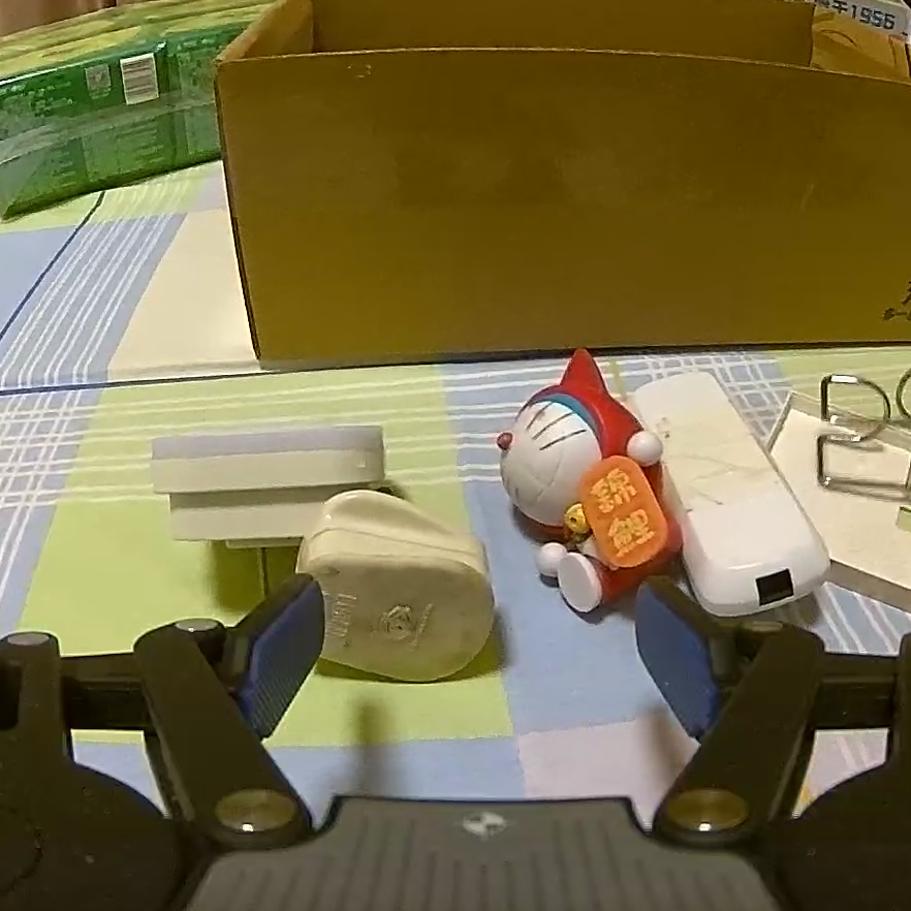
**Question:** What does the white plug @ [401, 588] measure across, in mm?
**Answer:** Around 51 millimeters, I'd say.

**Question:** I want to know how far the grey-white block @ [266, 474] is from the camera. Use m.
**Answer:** The depth is 0.188 meters.

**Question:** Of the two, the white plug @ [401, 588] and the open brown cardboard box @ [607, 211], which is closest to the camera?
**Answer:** The white plug.

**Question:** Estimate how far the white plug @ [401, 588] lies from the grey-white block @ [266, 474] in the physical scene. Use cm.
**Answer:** I'd say 4.4 centimeters.

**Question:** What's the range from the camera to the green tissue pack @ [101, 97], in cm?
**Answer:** Approximately 42.5 centimeters.

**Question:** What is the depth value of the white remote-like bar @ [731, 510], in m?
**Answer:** Maybe 0.216 meters.

